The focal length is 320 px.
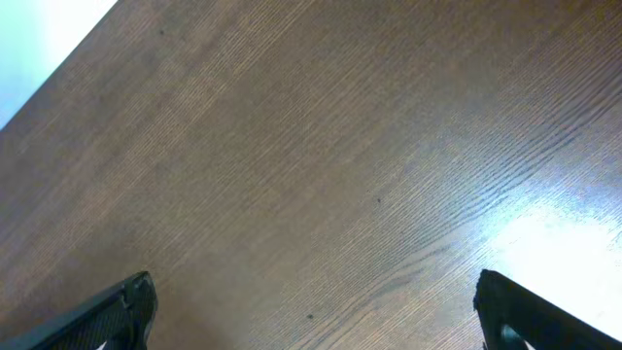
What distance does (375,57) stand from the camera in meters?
0.312

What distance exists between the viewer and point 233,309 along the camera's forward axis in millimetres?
340

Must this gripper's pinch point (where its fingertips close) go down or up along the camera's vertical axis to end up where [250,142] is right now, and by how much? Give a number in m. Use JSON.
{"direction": "up", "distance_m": 0.067}

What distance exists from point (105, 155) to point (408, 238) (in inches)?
13.17

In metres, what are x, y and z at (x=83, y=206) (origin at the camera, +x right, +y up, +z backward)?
(-0.249, -0.036, -0.346)

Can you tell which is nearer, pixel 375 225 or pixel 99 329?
pixel 99 329

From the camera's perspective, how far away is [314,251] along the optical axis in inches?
12.97

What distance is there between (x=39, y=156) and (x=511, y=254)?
1.685ft

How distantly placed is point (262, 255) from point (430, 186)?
186 mm

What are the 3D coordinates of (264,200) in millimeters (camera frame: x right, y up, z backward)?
(-45, -28, -330)

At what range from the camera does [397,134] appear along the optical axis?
315 mm

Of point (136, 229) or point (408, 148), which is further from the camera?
point (136, 229)

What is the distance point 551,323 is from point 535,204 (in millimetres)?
300

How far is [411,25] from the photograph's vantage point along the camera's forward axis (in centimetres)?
30.7

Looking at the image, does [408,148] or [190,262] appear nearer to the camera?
[408,148]

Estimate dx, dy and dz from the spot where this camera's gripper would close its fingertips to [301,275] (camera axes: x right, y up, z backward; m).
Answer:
(-0.007, -0.072, -0.237)

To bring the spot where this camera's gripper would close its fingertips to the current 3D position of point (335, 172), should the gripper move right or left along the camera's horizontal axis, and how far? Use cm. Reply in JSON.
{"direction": "right", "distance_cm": 2.8}

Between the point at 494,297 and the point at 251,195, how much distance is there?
270 millimetres

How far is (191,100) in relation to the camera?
1.077ft

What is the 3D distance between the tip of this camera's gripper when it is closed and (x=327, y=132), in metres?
0.239

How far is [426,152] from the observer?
31.4 cm

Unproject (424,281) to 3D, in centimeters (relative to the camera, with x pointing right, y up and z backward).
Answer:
(11.9, -11.1, -32.3)

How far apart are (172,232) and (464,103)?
32.9 cm

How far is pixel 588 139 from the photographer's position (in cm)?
30.0

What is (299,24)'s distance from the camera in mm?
315
